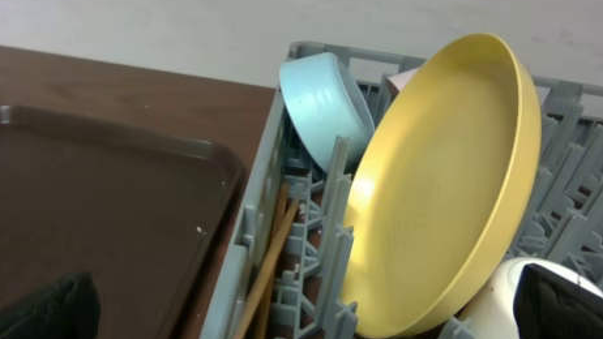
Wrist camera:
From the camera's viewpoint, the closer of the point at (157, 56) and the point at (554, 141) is the point at (554, 141).
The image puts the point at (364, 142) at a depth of 36.2 cm.
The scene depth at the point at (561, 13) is 53.3 cm.
